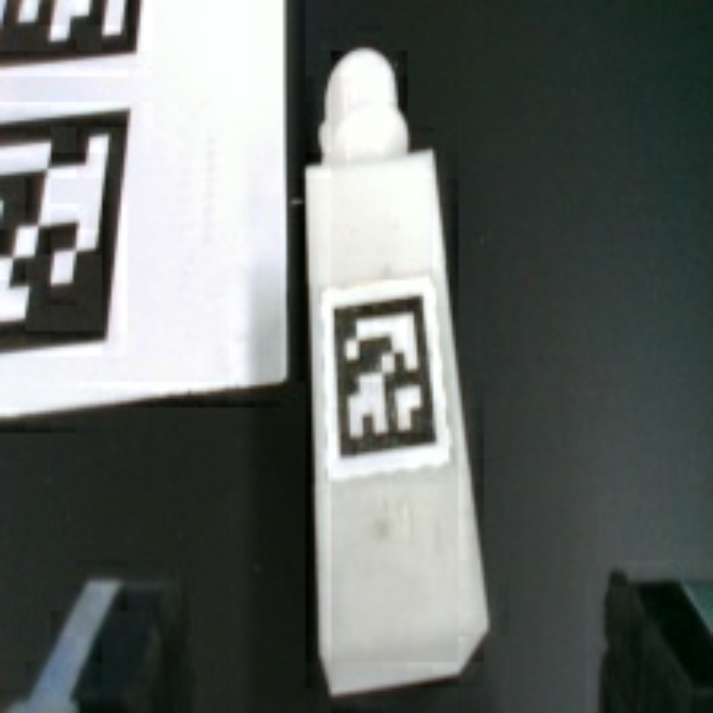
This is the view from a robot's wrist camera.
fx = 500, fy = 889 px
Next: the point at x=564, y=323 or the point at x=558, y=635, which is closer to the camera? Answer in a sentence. The point at x=558, y=635 is closer.
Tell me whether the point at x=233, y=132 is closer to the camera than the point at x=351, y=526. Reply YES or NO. NO
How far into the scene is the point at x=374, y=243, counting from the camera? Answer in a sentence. The point at x=374, y=243 sits about 0.115 meters away.
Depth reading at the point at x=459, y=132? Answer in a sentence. Its depth is about 0.161 meters.
